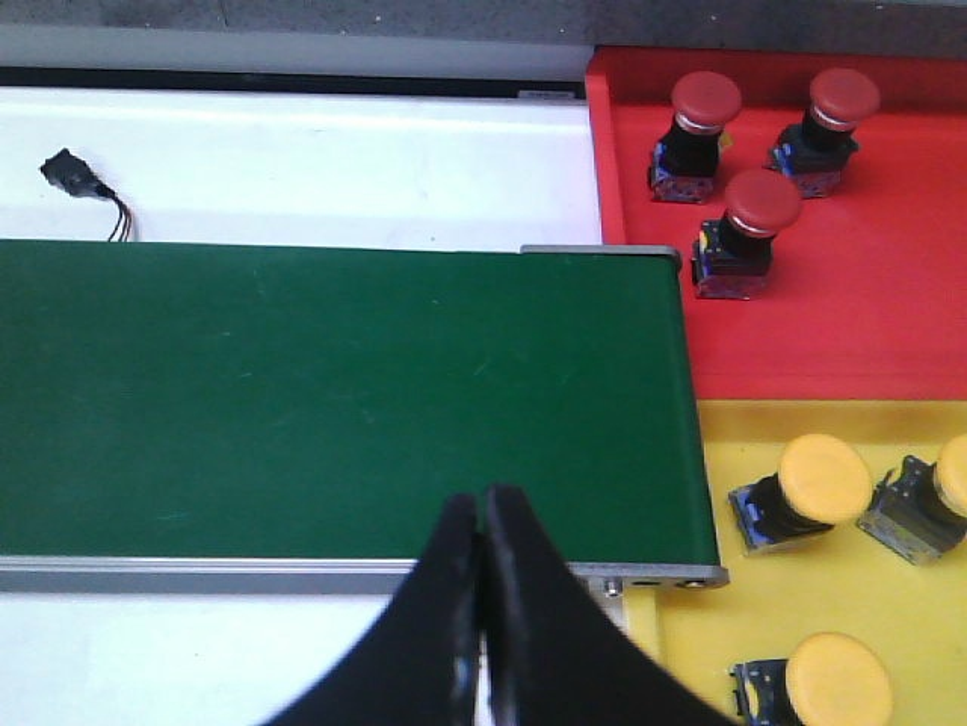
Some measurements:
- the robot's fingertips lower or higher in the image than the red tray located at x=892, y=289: Lower.
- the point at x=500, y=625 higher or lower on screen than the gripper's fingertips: Lower.
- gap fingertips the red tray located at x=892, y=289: 407 millimetres.
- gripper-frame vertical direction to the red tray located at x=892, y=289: Down.
